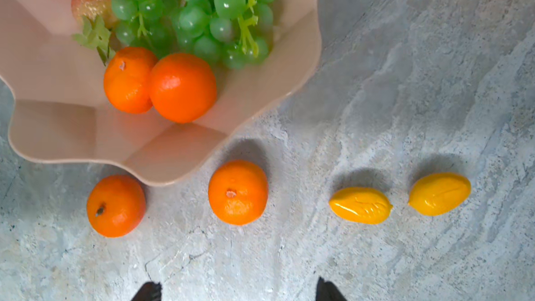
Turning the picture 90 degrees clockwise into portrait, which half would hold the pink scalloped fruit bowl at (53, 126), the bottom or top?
top
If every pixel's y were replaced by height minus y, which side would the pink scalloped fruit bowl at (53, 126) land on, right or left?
left
